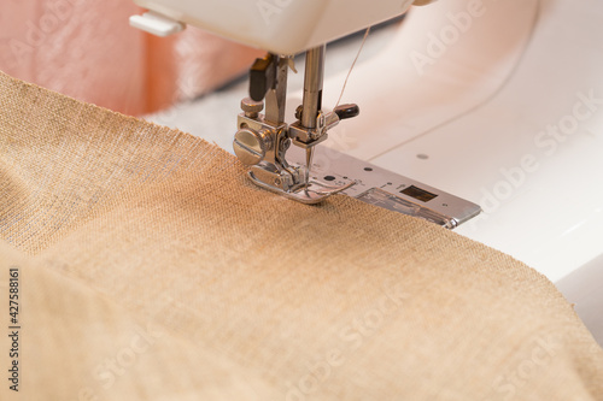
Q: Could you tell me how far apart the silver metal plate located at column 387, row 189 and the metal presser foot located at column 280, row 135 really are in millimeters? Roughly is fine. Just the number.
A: 51
